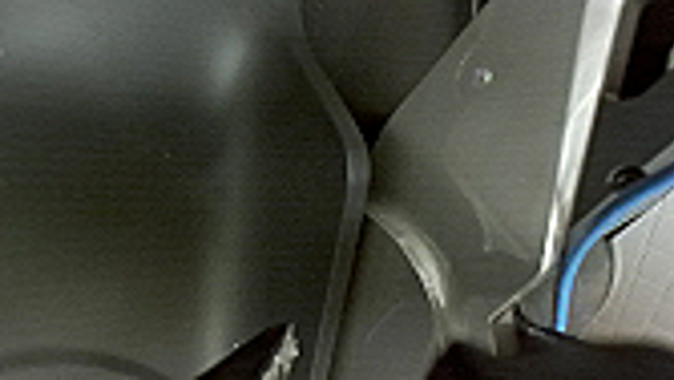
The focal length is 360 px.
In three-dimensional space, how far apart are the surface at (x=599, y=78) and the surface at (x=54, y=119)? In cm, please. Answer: Somewhere around 16.0 cm.
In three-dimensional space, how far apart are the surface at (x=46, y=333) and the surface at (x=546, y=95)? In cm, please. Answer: Somewhere around 17.6 cm.
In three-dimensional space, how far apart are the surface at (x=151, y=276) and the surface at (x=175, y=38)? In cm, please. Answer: Somewhere around 8.4 cm.
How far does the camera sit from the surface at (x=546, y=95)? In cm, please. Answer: That's 11.1 cm.
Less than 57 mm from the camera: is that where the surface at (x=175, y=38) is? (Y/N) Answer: N
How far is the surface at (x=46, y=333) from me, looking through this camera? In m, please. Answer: I'd say 0.116 m.
